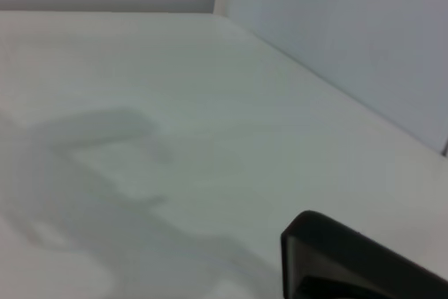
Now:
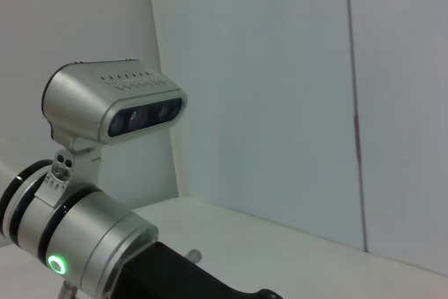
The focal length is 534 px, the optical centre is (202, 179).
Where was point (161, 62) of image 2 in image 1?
out of view
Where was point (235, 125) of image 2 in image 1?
out of view
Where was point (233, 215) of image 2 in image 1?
[283, 60]
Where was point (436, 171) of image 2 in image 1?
out of view
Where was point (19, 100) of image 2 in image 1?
out of view
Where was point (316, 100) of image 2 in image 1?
out of view
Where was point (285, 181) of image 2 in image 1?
[374, 36]
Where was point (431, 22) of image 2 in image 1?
out of view
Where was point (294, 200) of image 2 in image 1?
[376, 66]
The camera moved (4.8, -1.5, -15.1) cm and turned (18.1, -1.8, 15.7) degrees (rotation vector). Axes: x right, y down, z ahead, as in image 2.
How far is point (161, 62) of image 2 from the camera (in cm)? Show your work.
Same point in image 1: out of view, so can't triangulate
Depth ≈ 85.6 cm
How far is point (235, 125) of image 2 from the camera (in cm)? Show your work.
Same point in image 1: out of view, so can't triangulate
Depth ≈ 69.9 cm
